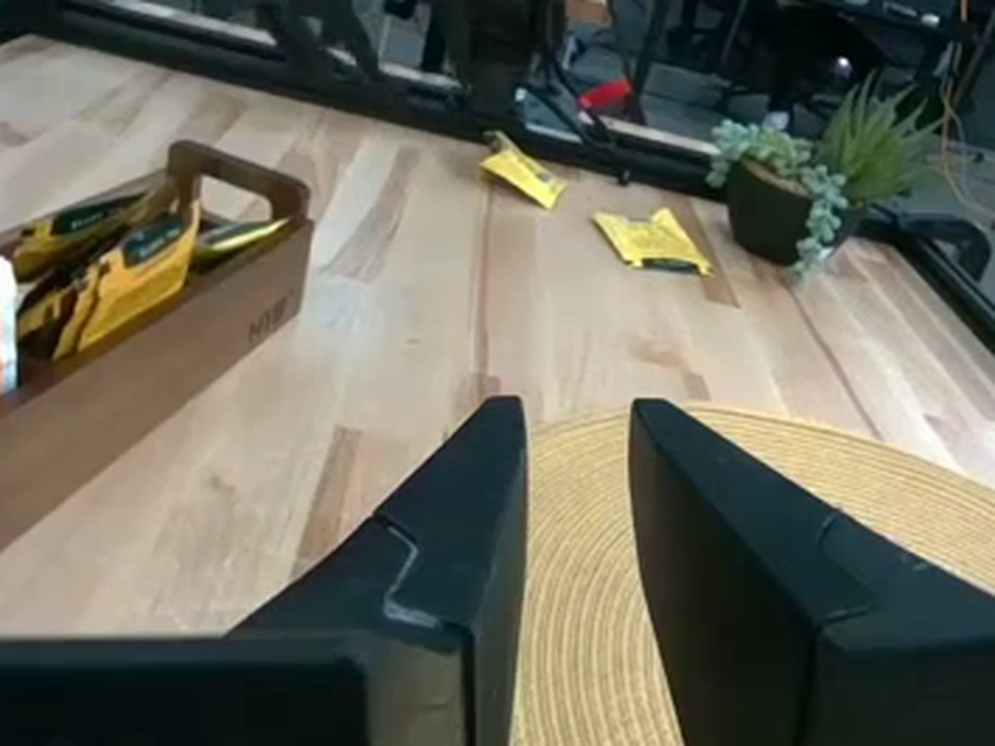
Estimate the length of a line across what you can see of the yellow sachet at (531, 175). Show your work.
Actual span ≈ 5.6 cm
Edges: (494, 153), (559, 193)
Span in the image = √((559 − 494)² + (193 − 153)²) = 76 px
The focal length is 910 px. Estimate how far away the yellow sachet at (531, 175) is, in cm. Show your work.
Distance = focal length × actual span / span in the image = 910 × 5.6 / 76 = 67.1 cm
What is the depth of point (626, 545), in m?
0.343
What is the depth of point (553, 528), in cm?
34.1
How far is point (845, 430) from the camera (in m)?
0.463
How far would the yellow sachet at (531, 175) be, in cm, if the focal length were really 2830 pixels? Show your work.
Distance = focal length × actual span / span in the image = 2830 × 5.6 / 76 = 208.5 cm
